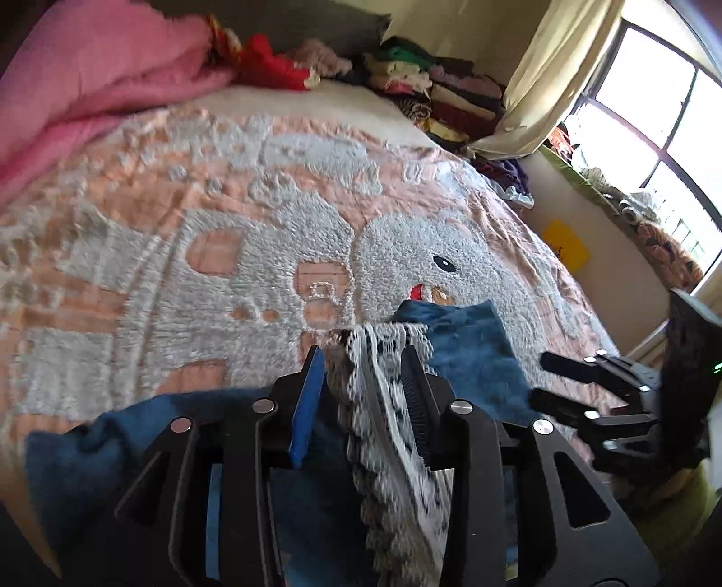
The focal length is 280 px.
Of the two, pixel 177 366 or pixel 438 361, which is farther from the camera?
pixel 438 361

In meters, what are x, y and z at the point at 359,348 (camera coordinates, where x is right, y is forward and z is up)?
(0.000, 0.145, -0.031)

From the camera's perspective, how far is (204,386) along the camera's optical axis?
0.138m

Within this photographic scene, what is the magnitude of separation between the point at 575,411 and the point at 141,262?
32.7 cm

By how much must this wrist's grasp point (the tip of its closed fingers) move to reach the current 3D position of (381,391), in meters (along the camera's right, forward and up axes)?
(0.011, 0.004, -0.017)

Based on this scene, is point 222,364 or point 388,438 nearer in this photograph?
point 388,438

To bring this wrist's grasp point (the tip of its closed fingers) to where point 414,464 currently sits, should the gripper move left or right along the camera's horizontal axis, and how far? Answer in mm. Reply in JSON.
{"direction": "right", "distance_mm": 28}

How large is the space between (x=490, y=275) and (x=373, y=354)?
25.7 cm

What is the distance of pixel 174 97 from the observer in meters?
0.408

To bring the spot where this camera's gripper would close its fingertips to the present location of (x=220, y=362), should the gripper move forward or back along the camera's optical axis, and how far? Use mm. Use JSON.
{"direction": "forward", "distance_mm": 22}

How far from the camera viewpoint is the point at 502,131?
1.409 meters

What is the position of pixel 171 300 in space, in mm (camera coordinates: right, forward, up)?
(-133, 164, -8)

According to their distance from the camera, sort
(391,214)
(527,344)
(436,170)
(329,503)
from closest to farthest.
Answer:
(329,503)
(527,344)
(391,214)
(436,170)

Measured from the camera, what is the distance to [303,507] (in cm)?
10.4

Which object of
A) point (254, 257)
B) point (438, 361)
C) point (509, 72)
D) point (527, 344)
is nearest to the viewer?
point (438, 361)

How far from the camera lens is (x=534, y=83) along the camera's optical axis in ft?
3.759

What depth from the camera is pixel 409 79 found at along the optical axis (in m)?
1.273

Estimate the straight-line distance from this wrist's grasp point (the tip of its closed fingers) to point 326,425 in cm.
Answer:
4.1

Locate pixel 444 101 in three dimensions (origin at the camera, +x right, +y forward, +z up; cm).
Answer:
(51.9, 138.0, 115.3)

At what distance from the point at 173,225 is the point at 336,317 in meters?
0.165

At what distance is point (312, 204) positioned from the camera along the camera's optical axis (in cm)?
29.3

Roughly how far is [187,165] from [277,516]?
346 millimetres

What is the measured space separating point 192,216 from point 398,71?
1.638m

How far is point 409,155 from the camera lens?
1.818 feet

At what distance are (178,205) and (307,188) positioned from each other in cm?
15.0

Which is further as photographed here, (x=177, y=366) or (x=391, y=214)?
(x=391, y=214)

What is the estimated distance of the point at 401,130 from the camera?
0.783 m
